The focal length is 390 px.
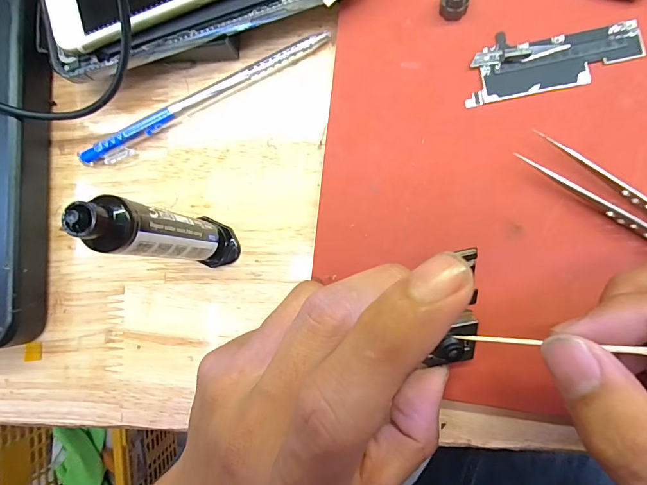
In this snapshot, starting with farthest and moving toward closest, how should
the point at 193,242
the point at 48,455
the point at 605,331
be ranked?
the point at 48,455 → the point at 193,242 → the point at 605,331

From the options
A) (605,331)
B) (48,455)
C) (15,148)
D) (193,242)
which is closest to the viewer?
(605,331)

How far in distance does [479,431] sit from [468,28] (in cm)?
18.3

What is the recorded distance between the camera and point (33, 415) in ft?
0.662

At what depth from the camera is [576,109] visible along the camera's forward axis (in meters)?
0.170

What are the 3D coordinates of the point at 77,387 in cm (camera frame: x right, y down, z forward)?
(-12.8, 7.5, 20.1)

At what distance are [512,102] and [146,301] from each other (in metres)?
0.200

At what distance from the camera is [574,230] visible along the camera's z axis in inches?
6.56

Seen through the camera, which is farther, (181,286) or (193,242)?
(181,286)

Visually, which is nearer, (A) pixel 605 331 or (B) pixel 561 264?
(A) pixel 605 331

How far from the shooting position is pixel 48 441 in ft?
2.279

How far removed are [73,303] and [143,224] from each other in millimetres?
116

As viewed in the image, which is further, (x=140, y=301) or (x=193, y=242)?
(x=140, y=301)

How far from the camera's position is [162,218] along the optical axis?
0.134m

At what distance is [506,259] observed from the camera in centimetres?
17.0

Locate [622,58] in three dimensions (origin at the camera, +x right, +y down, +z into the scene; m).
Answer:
(0.130, -0.080, 0.168)

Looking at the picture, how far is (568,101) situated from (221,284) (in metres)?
0.181

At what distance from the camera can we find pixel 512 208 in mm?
171

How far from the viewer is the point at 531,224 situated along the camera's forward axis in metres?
0.169

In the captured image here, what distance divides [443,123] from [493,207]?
44mm

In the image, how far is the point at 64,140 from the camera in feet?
0.683

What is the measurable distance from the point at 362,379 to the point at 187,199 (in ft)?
0.484

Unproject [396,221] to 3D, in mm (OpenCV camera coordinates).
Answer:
(34, -10, 177)
